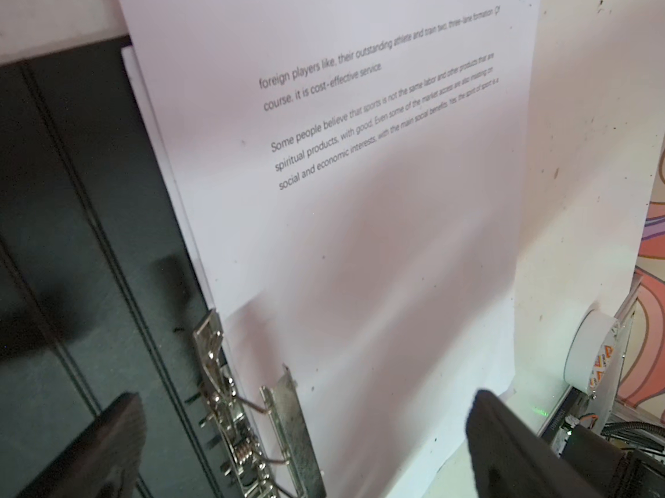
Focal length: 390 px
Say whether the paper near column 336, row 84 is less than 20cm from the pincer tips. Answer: yes
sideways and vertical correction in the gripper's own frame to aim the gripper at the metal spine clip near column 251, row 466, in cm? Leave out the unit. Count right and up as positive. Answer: -1.8, -7.4
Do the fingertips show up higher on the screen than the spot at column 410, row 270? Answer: no
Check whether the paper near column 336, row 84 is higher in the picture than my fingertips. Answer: yes
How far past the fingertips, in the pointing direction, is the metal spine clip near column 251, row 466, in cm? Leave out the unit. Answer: 3.4
